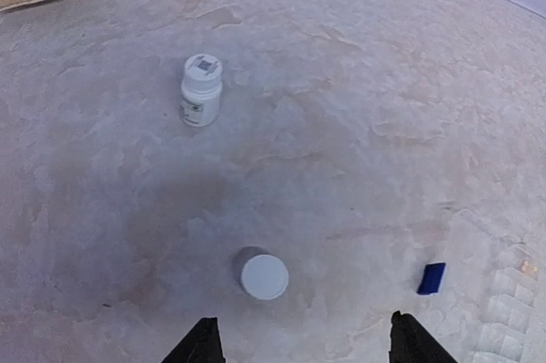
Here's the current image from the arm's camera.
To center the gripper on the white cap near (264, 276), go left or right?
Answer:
From what I can see, left.
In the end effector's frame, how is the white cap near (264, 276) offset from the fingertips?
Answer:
It's 0.024m to the left, 0.061m down and 0.087m forward.
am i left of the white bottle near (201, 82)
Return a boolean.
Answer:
false
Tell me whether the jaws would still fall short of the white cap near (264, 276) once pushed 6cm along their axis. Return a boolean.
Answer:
true
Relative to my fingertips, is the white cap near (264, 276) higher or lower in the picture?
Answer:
In the picture, the white cap near (264, 276) appears higher than the fingertips.
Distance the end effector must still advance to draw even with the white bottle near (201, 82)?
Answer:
Close to 0.144m.
